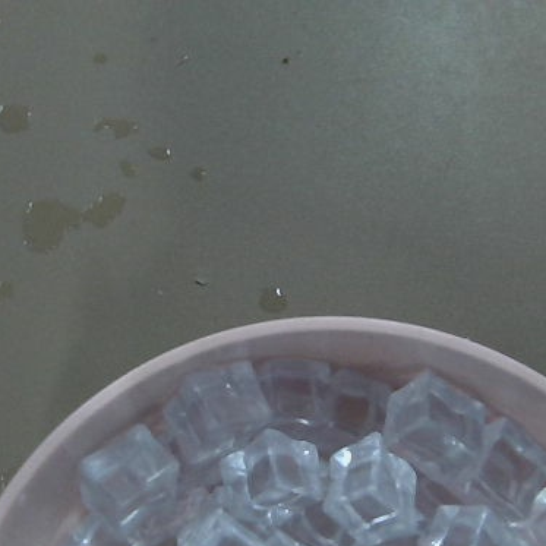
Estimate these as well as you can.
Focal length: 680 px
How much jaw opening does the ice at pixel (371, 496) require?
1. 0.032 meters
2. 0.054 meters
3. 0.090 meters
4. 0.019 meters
1

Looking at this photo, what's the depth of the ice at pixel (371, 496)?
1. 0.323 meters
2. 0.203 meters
2

